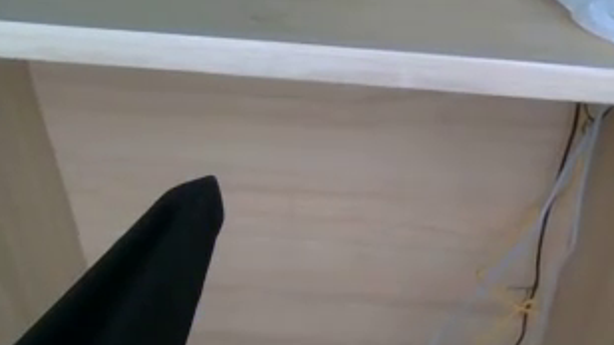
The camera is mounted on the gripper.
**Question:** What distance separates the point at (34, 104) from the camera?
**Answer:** 34.8 inches

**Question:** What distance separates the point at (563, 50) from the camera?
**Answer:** 11.7 inches

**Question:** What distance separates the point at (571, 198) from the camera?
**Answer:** 31.9 inches

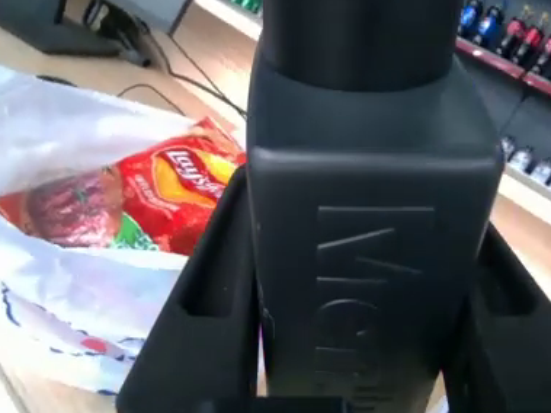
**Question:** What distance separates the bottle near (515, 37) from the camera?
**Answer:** 65.2 inches

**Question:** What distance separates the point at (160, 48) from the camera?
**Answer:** 33.9 inches

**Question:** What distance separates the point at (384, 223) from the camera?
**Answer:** 2.6 inches

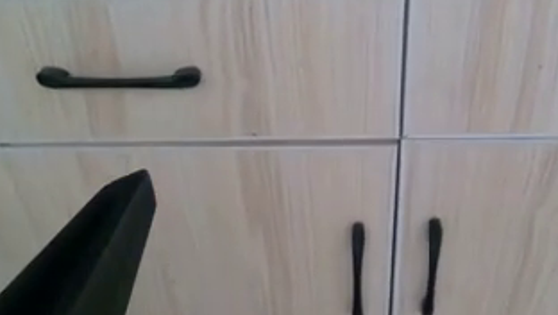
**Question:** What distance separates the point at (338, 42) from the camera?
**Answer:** 17.9 inches

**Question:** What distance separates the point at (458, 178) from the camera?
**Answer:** 20.4 inches

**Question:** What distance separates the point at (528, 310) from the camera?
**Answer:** 24.0 inches

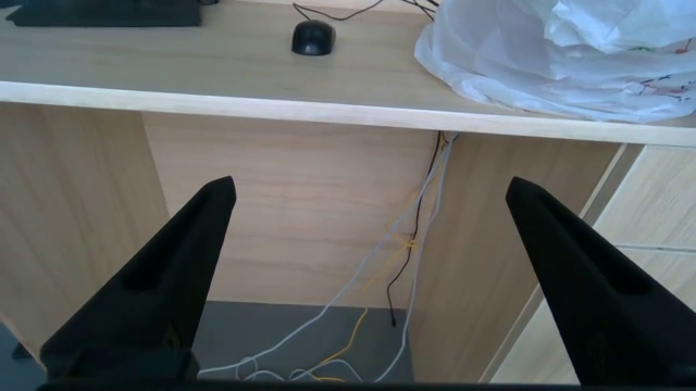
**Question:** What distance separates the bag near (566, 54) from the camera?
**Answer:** 10.4 inches

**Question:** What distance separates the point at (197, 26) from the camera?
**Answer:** 19.4 inches

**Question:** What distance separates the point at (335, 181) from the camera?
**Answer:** 35.7 inches

